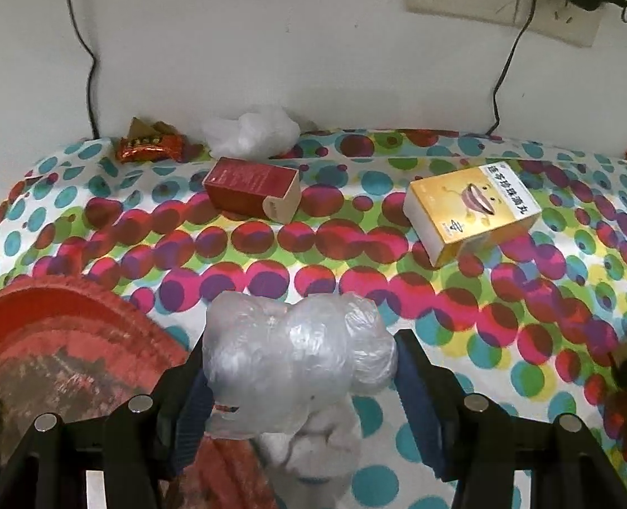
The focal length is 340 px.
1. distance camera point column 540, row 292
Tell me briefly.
Measured from the camera, point column 540, row 292 is 19.6 centimetres away.
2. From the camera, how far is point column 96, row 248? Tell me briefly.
In this image, the depth of point column 96, row 248 is roughly 23.2 centimetres.
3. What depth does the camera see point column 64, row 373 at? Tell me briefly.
In this image, the depth of point column 64, row 373 is roughly 18.1 centimetres.
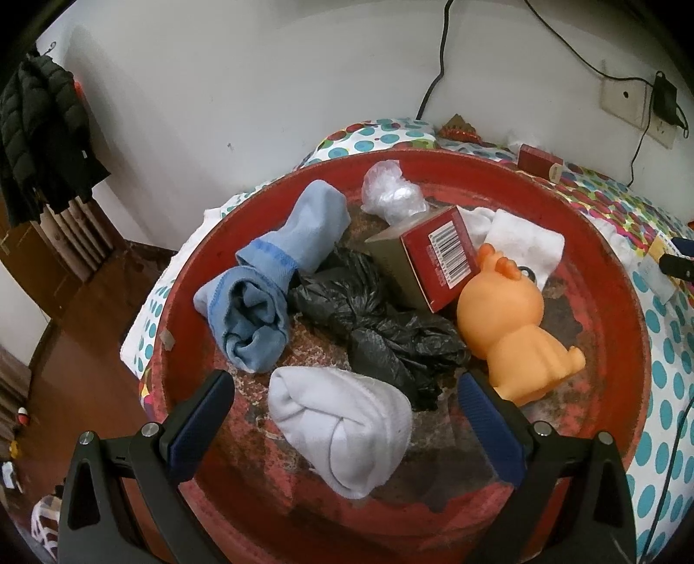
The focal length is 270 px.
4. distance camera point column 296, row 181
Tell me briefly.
Measured from the camera, point column 296, row 181 is 23.6 centimetres away.
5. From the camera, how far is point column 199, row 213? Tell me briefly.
In this image, the depth of point column 199, row 213 is roughly 82.5 centimetres.
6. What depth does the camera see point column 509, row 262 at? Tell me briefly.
In this image, the depth of point column 509, row 262 is roughly 10.5 centimetres.
